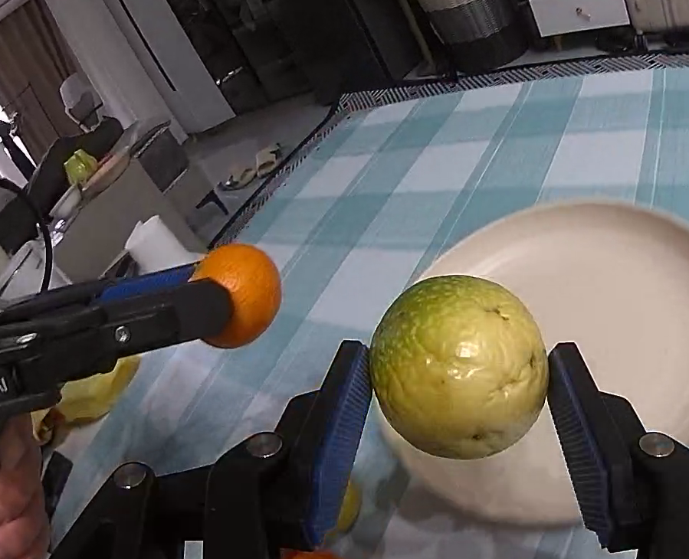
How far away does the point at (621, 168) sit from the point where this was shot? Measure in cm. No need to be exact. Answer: 30cm
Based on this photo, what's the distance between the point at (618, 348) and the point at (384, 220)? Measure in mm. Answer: 247mm
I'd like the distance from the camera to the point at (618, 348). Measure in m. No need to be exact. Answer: 0.21m
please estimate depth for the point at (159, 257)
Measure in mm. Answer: 685mm
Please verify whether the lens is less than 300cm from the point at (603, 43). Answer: yes
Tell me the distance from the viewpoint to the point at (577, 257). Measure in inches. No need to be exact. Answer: 10in
